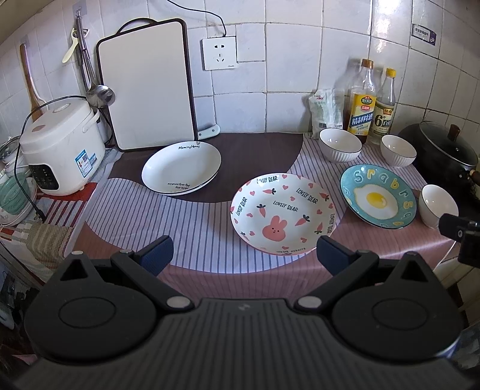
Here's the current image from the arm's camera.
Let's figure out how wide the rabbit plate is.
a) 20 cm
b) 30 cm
a
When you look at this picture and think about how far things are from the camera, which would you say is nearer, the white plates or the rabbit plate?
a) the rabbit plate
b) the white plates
a
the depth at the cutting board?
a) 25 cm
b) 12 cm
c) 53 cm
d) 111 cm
c
